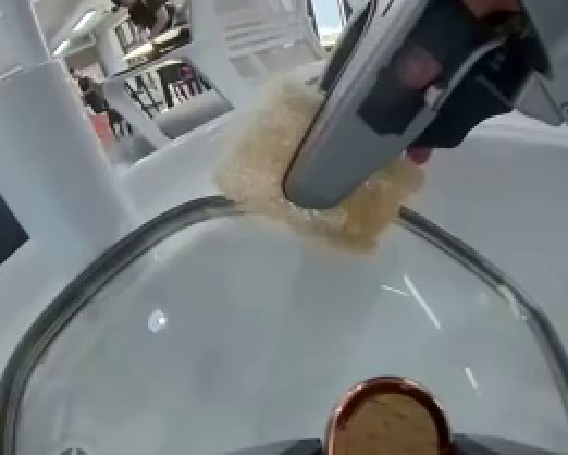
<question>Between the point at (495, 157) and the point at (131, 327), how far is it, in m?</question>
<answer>Approx. 0.246 meters.</answer>
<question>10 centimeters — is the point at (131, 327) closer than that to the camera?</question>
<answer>Nope.</answer>
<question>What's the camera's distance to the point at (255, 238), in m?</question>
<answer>Approx. 0.209 meters.</answer>
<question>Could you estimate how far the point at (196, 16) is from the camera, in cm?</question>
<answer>Approx. 65.5 centimeters.</answer>
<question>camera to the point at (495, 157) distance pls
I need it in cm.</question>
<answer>Approx. 19.2 centimeters.</answer>
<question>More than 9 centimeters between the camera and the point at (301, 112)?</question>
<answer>Yep.</answer>
